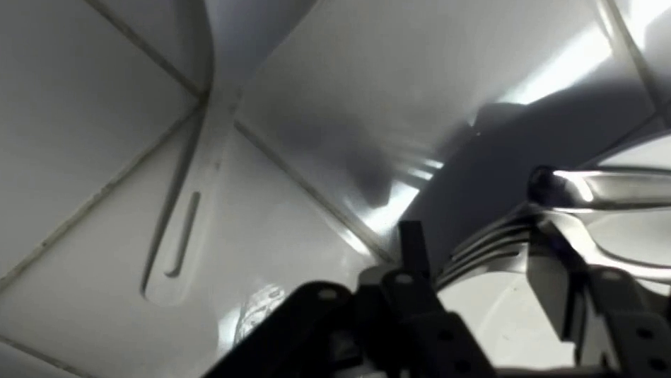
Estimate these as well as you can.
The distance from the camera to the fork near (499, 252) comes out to 17.5 cm.
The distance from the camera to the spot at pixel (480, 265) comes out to 17.7 cm.
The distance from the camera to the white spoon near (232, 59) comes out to 14.0 cm.
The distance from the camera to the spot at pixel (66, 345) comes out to 19.1 cm.
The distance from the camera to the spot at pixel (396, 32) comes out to 14.9 cm.
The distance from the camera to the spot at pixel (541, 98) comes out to 16.7 cm.
